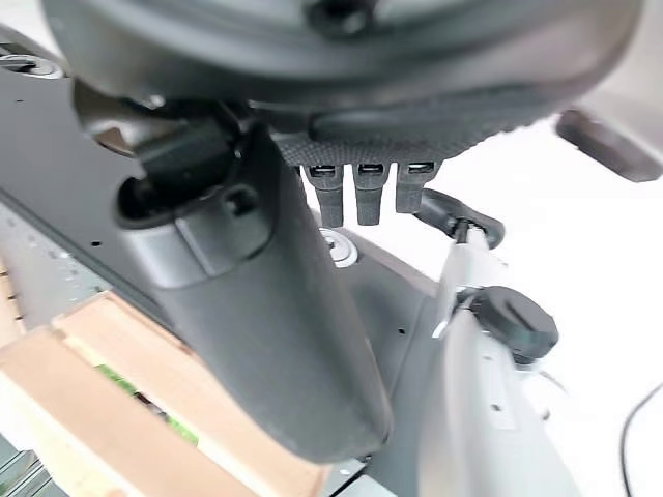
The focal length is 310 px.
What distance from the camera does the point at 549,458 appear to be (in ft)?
0.79

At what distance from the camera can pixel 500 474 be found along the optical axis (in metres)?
0.22

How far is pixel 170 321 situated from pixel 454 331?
0.38 metres

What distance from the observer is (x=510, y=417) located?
0.886ft

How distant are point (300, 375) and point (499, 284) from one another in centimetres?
41.2

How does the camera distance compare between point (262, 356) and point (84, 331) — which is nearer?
point (262, 356)

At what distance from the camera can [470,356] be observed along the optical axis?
325mm

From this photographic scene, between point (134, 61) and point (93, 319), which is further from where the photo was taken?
point (93, 319)

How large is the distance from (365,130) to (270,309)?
0.04 meters

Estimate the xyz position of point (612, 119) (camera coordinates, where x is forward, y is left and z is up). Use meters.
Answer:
(0.206, -0.189, 0.092)

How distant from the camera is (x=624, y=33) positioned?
1.81 inches

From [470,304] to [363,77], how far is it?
0.37 meters

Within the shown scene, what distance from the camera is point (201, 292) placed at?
0.213 feet

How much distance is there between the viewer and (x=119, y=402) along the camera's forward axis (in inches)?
14.23

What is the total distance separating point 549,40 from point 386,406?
99 mm

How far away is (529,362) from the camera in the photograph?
331 mm

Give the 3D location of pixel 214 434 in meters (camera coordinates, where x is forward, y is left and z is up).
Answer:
(0.364, 0.133, -0.206)

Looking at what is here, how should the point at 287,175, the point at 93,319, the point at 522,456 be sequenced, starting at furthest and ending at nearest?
the point at 93,319 → the point at 522,456 → the point at 287,175

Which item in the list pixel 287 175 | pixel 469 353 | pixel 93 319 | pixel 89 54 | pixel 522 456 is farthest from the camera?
pixel 93 319

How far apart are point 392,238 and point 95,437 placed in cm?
57.4

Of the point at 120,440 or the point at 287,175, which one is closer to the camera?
the point at 287,175

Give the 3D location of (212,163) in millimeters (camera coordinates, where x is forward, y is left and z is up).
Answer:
(63, 23, 19)

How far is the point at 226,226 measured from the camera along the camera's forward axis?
62mm
